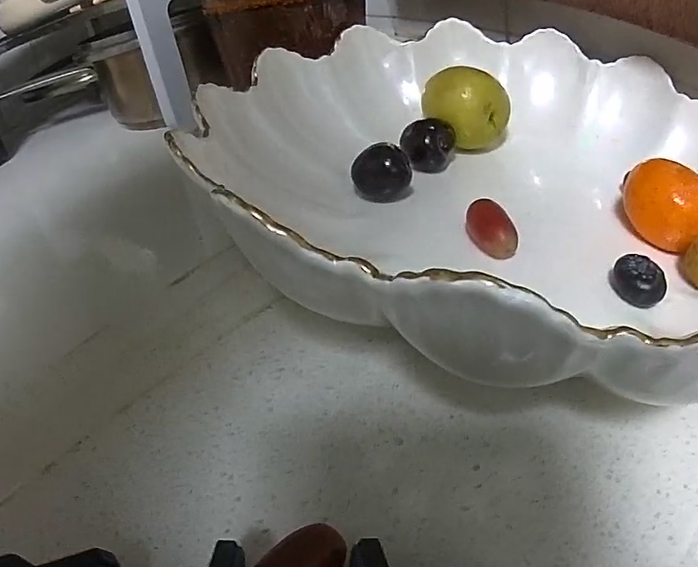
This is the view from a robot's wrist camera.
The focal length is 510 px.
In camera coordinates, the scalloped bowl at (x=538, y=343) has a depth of ten centimetres.
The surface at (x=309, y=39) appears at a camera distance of twenty-eight centimetres.
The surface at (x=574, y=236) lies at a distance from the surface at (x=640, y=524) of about thirteen centimetres.
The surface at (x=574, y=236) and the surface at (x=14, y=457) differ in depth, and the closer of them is the surface at (x=14, y=457).
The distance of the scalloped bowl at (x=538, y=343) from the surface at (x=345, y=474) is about seven centimetres.
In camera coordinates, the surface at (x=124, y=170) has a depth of thirty-five centimetres.
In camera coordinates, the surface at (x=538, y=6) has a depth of thirty centimetres.
